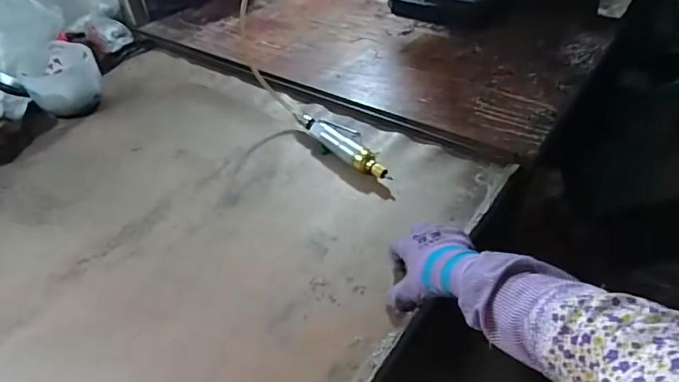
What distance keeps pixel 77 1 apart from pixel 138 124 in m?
0.637

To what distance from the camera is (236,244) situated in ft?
2.267

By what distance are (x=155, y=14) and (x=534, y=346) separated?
130.0 centimetres

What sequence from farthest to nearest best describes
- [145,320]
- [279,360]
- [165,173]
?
1. [165,173]
2. [145,320]
3. [279,360]

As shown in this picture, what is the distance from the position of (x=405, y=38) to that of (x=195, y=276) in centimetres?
78.5

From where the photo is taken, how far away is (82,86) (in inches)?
38.86

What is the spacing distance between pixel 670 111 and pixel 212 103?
1.213m

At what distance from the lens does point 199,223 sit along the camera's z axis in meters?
0.731

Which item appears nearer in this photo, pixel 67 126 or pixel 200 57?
pixel 67 126

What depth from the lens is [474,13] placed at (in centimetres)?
113.9

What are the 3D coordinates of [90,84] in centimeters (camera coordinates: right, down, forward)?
(-54.2, -23.2, 100.2)

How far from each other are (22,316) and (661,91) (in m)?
1.484

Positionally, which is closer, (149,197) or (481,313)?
(481,313)

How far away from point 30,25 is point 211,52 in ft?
1.284

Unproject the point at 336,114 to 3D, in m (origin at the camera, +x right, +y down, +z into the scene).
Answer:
(-0.006, -0.153, 0.921)

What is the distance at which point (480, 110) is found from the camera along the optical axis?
877mm

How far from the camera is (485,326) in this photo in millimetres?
442

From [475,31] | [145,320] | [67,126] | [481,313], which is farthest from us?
[475,31]

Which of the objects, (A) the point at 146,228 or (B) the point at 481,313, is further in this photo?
(A) the point at 146,228

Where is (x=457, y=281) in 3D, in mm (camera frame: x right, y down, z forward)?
(119, 92, 466)

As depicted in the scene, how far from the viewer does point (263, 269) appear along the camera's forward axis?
25.57 inches

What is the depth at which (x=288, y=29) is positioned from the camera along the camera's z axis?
1225mm

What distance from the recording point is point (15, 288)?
0.664 metres
